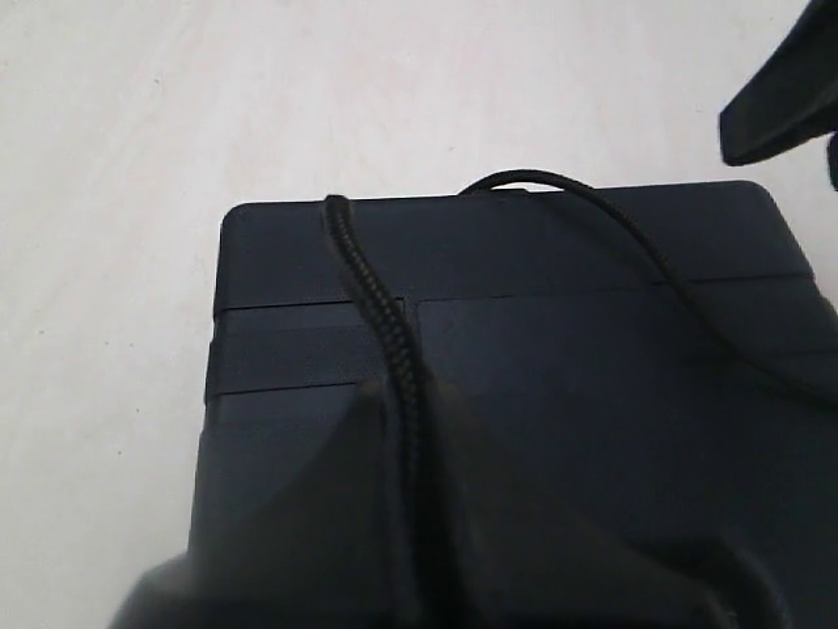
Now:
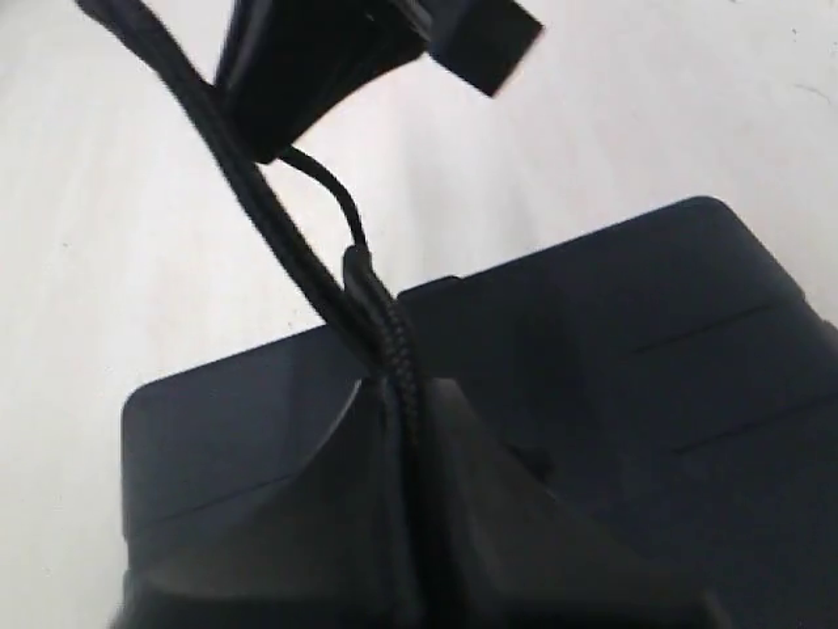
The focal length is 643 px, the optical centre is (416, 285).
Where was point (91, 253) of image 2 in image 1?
[180, 94]
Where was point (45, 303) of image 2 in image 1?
[131, 125]
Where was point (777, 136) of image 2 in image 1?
[813, 162]
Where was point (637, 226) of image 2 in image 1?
[689, 189]
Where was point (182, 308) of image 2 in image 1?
[259, 164]
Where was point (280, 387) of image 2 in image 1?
[363, 236]
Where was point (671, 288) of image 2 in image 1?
[705, 244]
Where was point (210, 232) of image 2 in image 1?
[293, 106]
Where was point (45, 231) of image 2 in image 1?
[138, 63]
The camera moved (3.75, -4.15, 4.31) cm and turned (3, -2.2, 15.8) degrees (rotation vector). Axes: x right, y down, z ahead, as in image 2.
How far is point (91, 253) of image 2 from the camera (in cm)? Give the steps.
Match in image 1: (180, 94)
Lens distortion: small
Corrected for the turn = (180, 94) rotated by (-3, 2.2, -15.8) degrees = (173, 198)
Parallax in x = 173 - 91 = 82 px
Pixels from centre = 173 - 416 = -243 px
Depth = (focal length * move right - pixels from centre * move ahead) / parallax = (643 * 3.75 - (-243) * 4.31) / 82 = (2411.25 - (-1047.33)) / 82 = 3458.58 / 82 = 42.2 cm
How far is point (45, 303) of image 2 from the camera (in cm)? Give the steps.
Match in image 1: (131, 125)
Lens distortion: small
Corrected for the turn = (131, 125) rotated by (-3, 2.2, -15.8) degrees = (135, 240)
Parallax in x = 135 - 45 = 90 px
Pixels from centre = 135 - 416 = -281 px
Depth = (focal length * move right - pixels from centre * move ahead) / parallax = (643 * 3.75 - (-281) * 4.31) / 90 = (2411.25 - (-1211.11)) / 90 = 3622.36 / 90 = 40.2 cm
